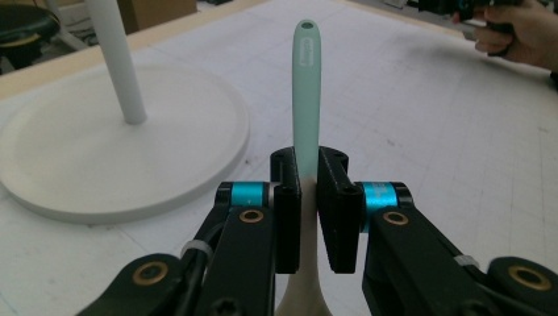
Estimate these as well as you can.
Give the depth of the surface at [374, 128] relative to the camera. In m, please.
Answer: 0.306 m
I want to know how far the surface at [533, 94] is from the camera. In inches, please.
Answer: 15.6 in
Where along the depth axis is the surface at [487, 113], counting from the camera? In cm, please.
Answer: 34.9 cm
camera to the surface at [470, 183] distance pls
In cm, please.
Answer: 26.1 cm
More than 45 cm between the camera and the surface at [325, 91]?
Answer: no
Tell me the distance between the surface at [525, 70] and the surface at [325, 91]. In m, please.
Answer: 0.356 m
